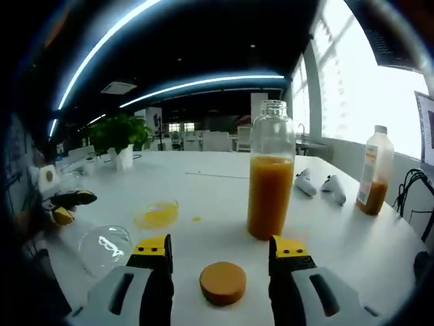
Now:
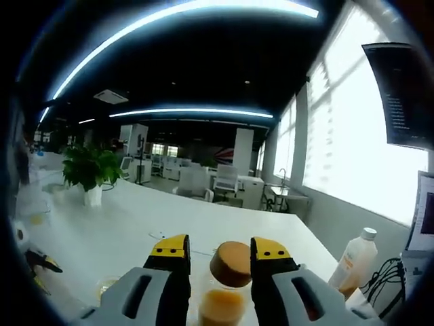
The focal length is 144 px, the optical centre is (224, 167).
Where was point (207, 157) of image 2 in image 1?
[226, 126]
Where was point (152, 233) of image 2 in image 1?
[189, 172]
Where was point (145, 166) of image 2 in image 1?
[165, 143]
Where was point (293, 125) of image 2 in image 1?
[305, 83]
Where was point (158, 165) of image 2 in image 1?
[178, 141]
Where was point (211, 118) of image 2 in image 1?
[222, 87]
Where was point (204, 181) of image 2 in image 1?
[226, 145]
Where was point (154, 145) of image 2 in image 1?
[170, 125]
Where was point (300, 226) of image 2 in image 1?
[324, 163]
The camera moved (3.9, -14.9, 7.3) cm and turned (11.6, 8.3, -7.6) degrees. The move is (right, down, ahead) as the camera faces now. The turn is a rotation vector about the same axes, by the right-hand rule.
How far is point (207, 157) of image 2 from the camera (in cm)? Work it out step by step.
Same point in image 1: (226, 126)
Lens distortion: small
Without the rotation = (226, 126) rotated by (-11.6, -8.3, 7.6) degrees = (209, 155)
Disparity in x = 209 - 207 = 2 px, too small to triangulate
Depth ≈ 522.9 cm
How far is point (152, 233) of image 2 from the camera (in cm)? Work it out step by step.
Same point in image 1: (189, 172)
Lens distortion: too large to triangulate
Depth ≈ 47.1 cm
